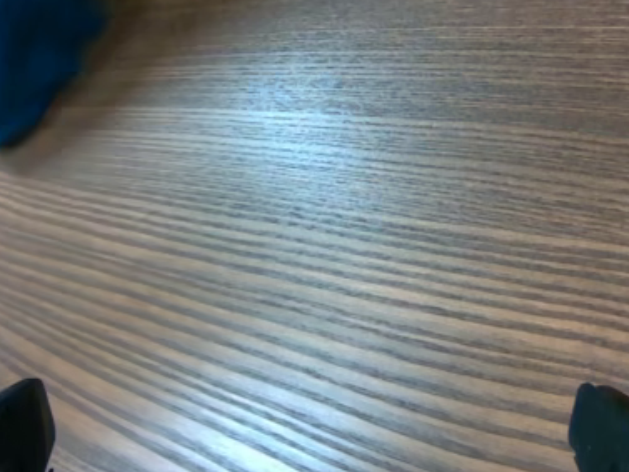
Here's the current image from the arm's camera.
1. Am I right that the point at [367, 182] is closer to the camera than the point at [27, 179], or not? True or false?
True.
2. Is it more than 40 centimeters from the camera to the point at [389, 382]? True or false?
False.
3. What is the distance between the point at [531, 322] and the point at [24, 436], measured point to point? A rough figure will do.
Roughly 14 centimeters.
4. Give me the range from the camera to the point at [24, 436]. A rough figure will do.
Roughly 9 centimeters.
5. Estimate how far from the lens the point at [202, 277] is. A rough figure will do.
Roughly 25 centimeters.
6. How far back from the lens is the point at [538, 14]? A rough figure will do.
Roughly 17 centimeters.
